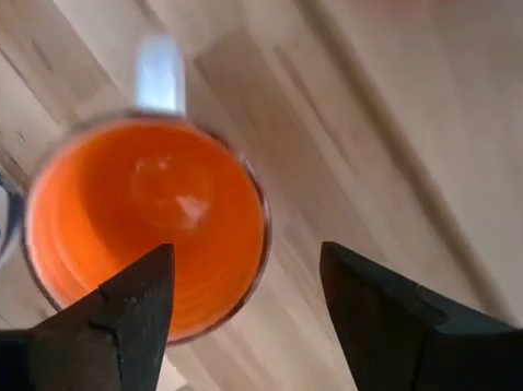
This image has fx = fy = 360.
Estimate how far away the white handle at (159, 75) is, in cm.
21.4
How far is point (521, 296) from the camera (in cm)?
20.0
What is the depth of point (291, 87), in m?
0.218
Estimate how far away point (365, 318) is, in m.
0.080
